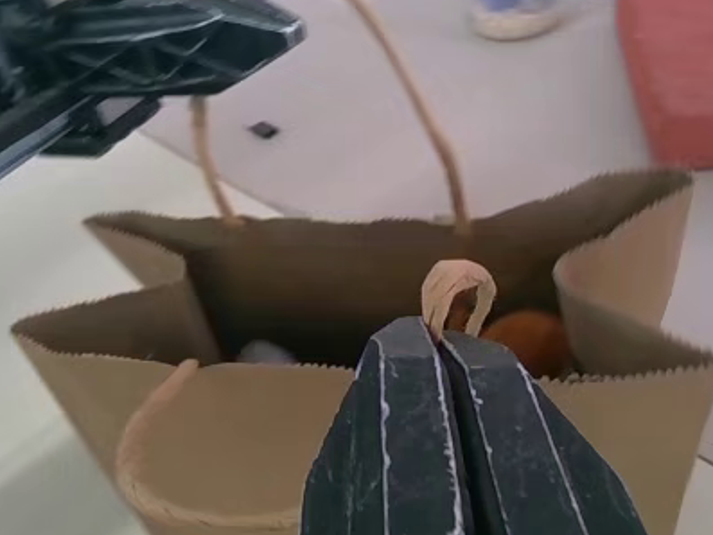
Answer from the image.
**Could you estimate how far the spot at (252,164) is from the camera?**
about 55.6 centimetres

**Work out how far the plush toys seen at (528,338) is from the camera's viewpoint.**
about 24.1 centimetres

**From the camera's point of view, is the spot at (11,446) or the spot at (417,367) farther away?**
the spot at (11,446)

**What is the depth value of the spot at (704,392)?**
about 16.2 centimetres

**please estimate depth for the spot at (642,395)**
about 16.2 centimetres

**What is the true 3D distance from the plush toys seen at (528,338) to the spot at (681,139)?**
about 24.9 centimetres

